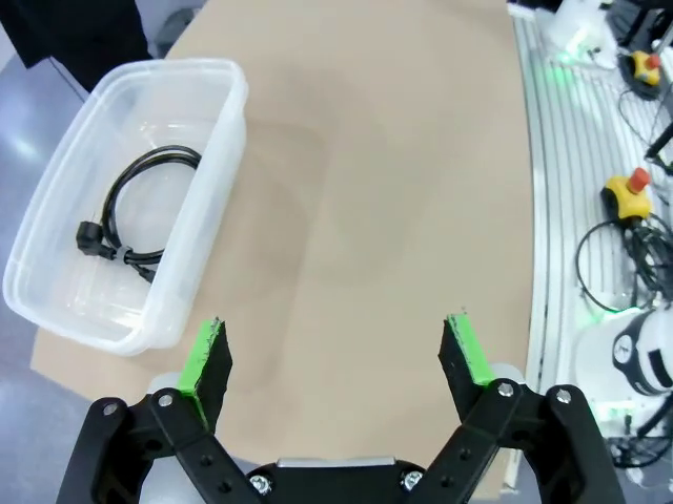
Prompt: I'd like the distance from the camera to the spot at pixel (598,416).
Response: 454 millimetres

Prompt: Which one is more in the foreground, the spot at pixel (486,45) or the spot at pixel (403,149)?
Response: The spot at pixel (403,149)

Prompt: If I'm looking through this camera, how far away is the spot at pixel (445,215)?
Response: 437 millimetres

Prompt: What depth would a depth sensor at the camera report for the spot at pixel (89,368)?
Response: 379 millimetres

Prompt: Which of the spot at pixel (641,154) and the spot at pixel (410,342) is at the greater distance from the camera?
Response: The spot at pixel (641,154)

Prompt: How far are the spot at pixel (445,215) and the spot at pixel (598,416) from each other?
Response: 406 millimetres

